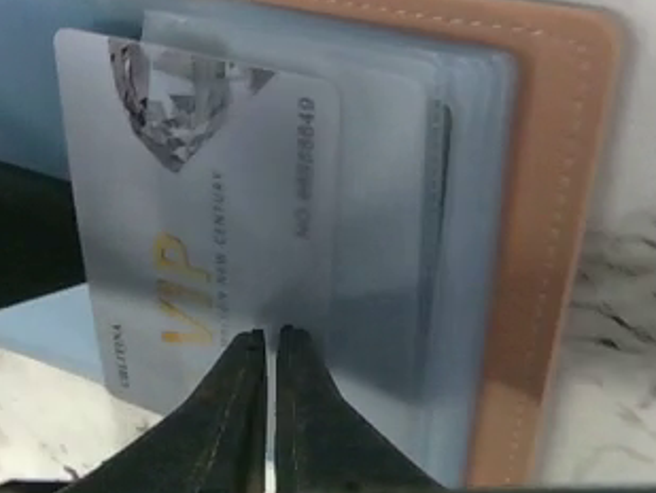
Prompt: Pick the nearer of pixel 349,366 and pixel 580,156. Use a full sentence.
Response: Checking pixel 349,366 against pixel 580,156, the one with less depth is pixel 580,156.

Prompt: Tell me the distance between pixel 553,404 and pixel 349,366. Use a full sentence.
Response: Going straight from pixel 553,404 to pixel 349,366 covers 3.8 cm.

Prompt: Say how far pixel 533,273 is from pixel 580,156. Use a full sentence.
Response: The estimated distance from pixel 580,156 to pixel 533,273 is 2.2 cm.

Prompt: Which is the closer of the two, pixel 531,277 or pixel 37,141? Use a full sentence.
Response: Between pixel 531,277 and pixel 37,141, the one closer to the camera is pixel 531,277.

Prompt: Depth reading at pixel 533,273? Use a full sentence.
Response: From the viewpoint of this photo, pixel 533,273 is 13.7 cm away.

